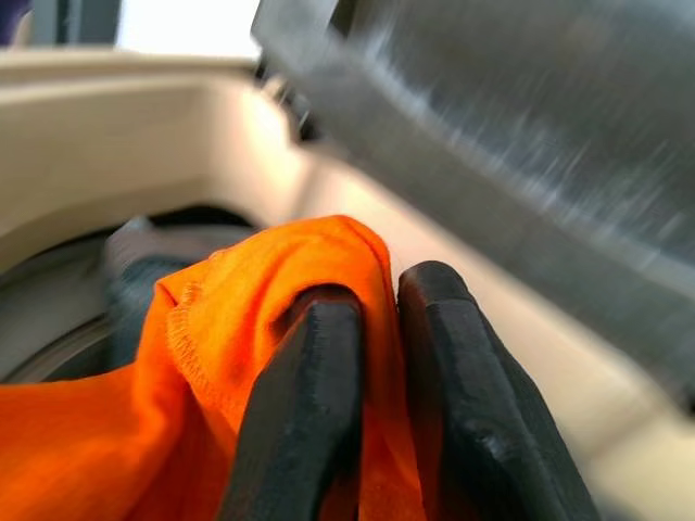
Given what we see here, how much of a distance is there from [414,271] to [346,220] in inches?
0.72

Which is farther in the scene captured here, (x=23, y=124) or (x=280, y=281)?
(x=23, y=124)

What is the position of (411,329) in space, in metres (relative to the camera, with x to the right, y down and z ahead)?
(0.011, 0.013, 0.079)

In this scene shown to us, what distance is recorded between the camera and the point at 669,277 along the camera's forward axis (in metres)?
0.229

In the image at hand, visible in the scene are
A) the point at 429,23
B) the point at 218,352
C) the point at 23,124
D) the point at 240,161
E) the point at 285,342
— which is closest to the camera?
the point at 285,342

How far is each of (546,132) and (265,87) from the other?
0.571 ft

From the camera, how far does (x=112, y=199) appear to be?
0.263 metres

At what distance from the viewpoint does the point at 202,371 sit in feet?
0.306

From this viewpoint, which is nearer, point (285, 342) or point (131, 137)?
point (285, 342)

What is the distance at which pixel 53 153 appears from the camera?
0.220 meters

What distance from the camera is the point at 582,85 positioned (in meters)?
0.226

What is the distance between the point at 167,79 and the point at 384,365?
0.244 meters

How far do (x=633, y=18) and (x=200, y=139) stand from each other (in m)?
0.248

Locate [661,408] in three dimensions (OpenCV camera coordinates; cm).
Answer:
(17.2, 8.5, 24.1)

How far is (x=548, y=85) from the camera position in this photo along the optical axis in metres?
0.233

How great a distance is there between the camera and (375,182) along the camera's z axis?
0.279 meters

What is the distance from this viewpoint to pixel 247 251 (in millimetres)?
95

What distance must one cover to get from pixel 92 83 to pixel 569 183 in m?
0.256

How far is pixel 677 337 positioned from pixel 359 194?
192 millimetres

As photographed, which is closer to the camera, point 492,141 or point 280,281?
point 280,281

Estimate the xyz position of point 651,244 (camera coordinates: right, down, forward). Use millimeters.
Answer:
(160, -5, 232)

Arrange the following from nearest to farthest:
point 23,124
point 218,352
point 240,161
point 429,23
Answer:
1. point 218,352
2. point 23,124
3. point 429,23
4. point 240,161

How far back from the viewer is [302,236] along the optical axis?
0.090 metres
